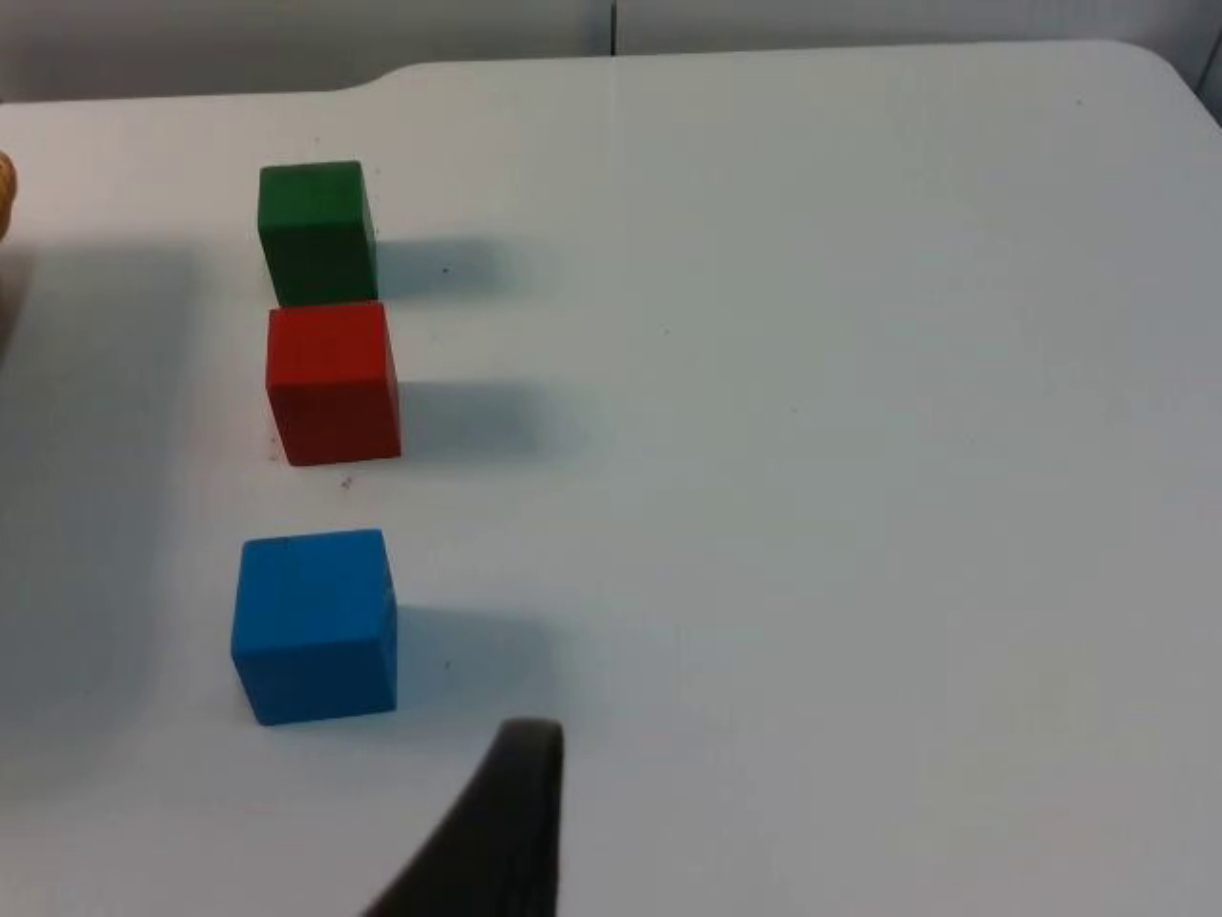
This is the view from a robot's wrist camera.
the blue cube at column 316, row 635 est. width = 55 millimeters
the red cube at column 333, row 390 width estimate = 52 millimeters
camera depth of the blue cube at column 316, row 635 = 398 millimeters
